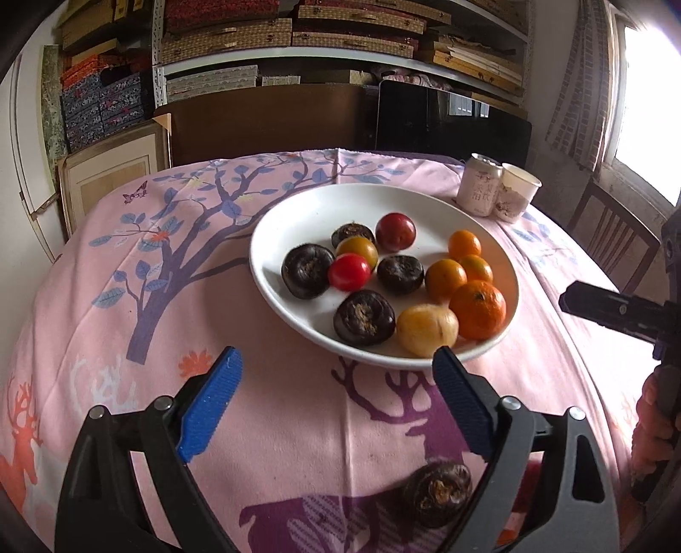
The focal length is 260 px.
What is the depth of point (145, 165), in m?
0.778
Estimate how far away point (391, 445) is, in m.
0.137
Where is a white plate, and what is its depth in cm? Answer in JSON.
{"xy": [306, 218], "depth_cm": 28.4}
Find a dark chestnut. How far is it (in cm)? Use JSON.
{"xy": [400, 273], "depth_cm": 20.6}
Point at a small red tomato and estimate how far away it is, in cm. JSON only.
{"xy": [351, 271], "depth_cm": 18.5}
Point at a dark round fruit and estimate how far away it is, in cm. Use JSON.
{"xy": [365, 319], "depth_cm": 17.3}
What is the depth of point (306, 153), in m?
0.493
